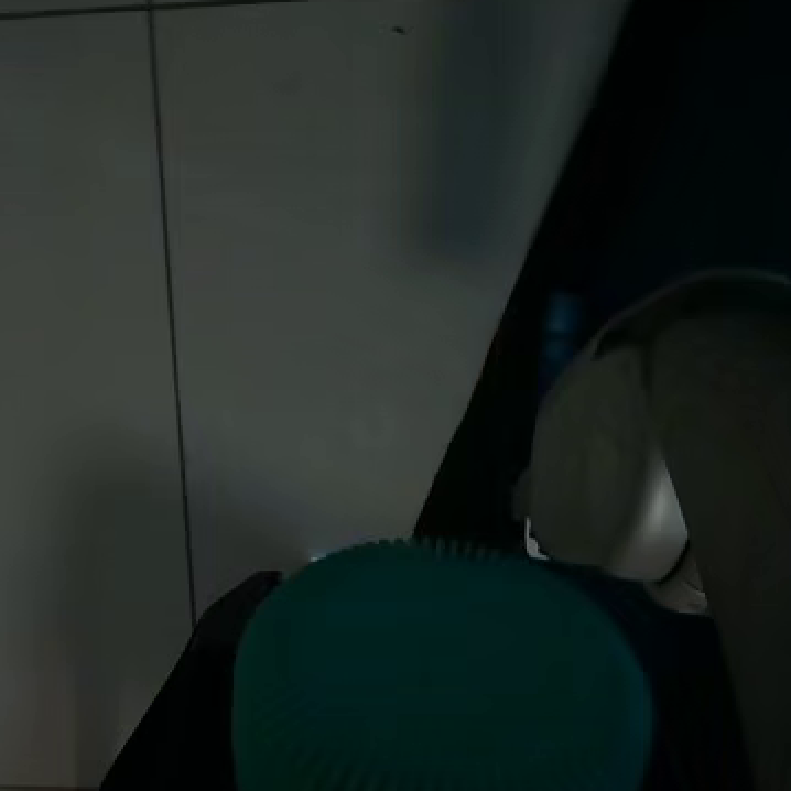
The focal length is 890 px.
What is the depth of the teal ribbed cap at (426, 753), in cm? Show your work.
Actual size ≈ 2.9 cm
Opposite edges: (235, 726), (639, 784)
Size in pixels = √((639 − 235)² + (784 − 726)²) = 408 px
Distance = focal length × actual size / size in pixels = 890 × 2.9 / 408 = 6.3 cm
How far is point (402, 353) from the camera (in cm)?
62.0
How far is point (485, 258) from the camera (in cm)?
59.6
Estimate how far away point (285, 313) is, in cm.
62.1
